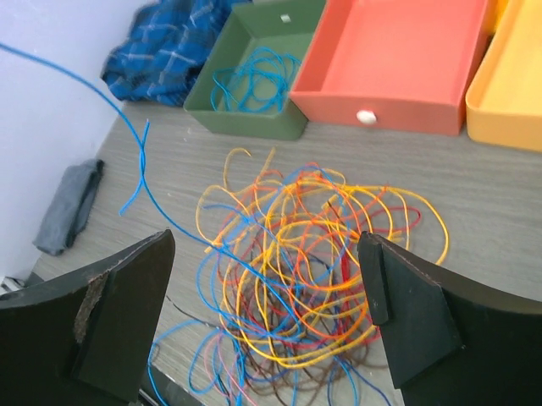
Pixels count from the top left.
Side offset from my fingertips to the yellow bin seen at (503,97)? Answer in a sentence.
To be in line with the yellow bin seen at (503,97), the fingertips should slide 236 millimeters to the right.
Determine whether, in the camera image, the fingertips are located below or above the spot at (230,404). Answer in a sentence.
The fingertips appear above the spot at (230,404) in the camera image.
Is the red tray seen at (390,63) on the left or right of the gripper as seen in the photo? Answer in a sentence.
With the gripper as reference, the red tray seen at (390,63) sits to the right.
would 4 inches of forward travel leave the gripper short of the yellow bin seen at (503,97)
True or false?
True.
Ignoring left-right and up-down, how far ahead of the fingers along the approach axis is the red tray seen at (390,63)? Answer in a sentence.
Depth-wise, along the approach, the red tray seen at (390,63) lies in front of the fingers by 312 millimeters.
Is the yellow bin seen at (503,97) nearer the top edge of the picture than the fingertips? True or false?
True.
